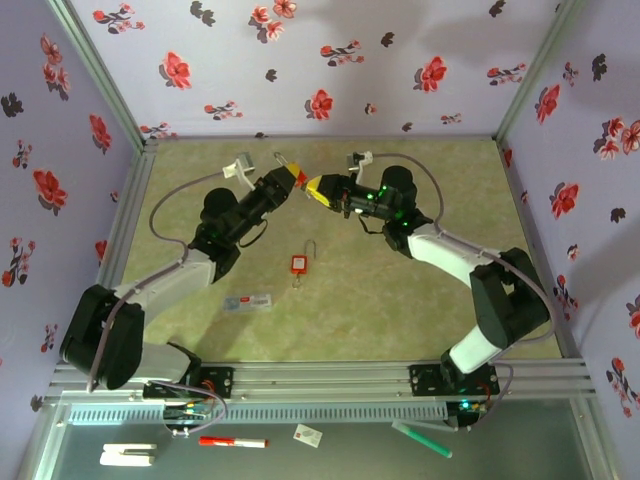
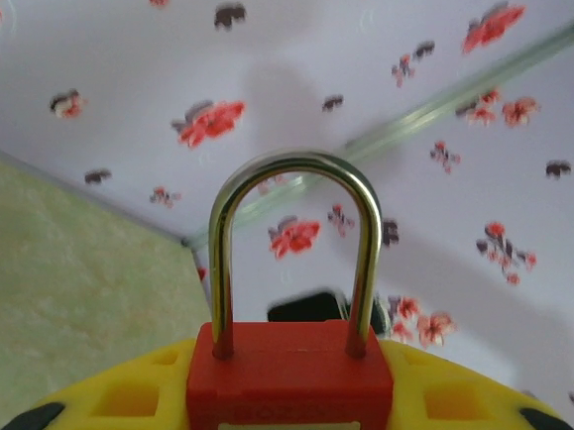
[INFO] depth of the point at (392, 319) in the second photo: 28.6 inches
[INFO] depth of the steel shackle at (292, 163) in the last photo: 2.4 inches
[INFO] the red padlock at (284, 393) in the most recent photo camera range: 2.4 inches
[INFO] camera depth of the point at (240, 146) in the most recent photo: 27.3 inches
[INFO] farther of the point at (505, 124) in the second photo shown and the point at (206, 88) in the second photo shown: the point at (505, 124) in the second photo shown
